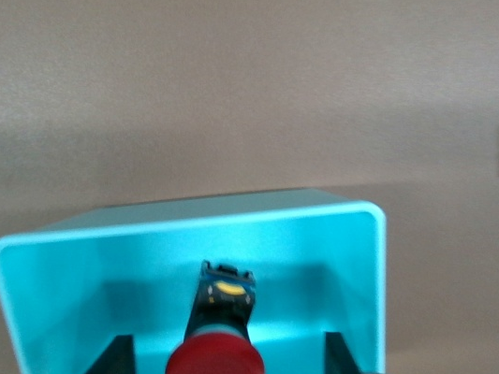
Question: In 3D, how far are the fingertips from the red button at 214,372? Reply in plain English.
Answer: 0.032 m from the fingertips.

